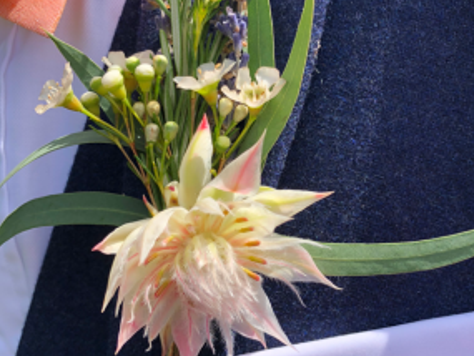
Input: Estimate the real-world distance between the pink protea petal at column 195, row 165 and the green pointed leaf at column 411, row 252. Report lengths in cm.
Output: approximately 8.0 centimetres
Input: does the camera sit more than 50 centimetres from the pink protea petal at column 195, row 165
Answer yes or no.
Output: no
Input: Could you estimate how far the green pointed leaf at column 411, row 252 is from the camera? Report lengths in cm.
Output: approximately 28.4 centimetres
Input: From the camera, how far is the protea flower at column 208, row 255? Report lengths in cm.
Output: approximately 25.1 centimetres
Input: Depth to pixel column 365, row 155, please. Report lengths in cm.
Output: approximately 35.6 centimetres
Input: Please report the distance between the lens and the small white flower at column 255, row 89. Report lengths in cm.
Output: approximately 27.9 centimetres
